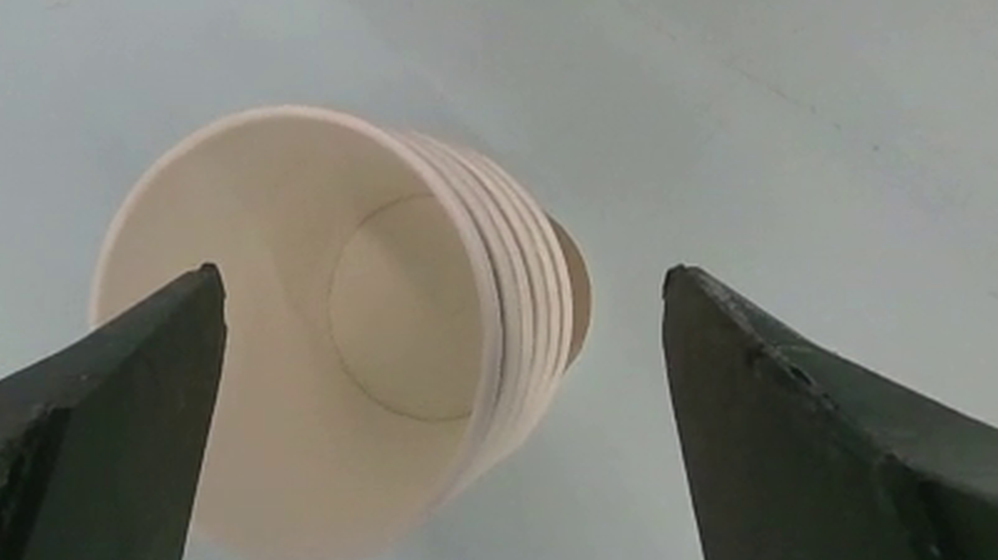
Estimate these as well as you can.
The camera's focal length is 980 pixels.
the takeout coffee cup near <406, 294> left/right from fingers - left by 10 millimeters
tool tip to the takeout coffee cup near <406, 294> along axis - 62 millimeters
